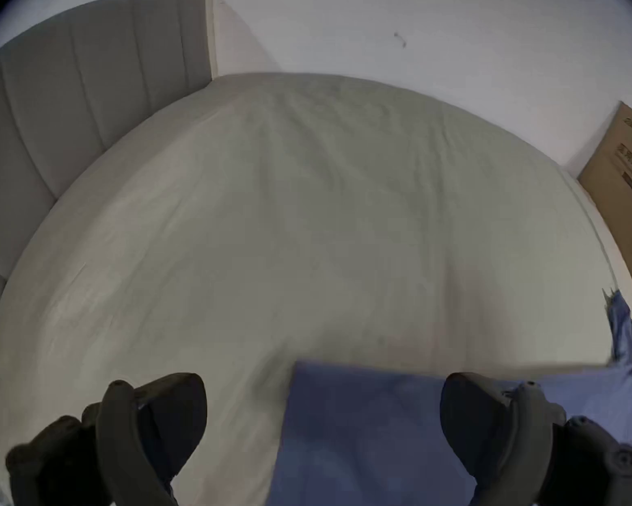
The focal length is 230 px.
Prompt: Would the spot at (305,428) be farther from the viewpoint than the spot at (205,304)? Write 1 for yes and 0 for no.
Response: 0

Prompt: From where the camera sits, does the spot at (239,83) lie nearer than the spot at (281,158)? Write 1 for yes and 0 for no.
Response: 0

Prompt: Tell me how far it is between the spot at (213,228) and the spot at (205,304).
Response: My estimate is 2.7 inches.

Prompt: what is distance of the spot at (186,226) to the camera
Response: The camera is 7.2 inches from the spot at (186,226).

